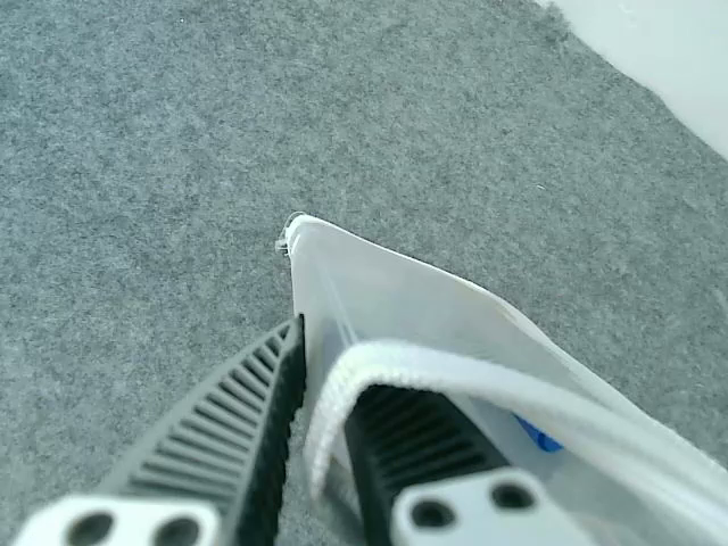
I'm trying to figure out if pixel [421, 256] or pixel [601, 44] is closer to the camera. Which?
Pixel [421, 256].
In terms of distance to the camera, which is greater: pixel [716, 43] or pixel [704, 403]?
Pixel [716, 43].
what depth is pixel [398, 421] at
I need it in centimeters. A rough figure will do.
10 centimeters.
